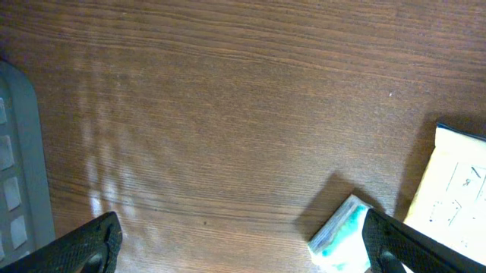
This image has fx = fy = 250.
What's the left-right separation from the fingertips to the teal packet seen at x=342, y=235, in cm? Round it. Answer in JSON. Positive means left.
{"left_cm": -10}
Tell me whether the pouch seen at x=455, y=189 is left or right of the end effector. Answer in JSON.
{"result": "right"}
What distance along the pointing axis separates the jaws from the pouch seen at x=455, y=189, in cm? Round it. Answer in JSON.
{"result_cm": 13}
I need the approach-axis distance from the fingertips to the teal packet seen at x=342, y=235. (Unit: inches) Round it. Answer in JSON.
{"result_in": 4}
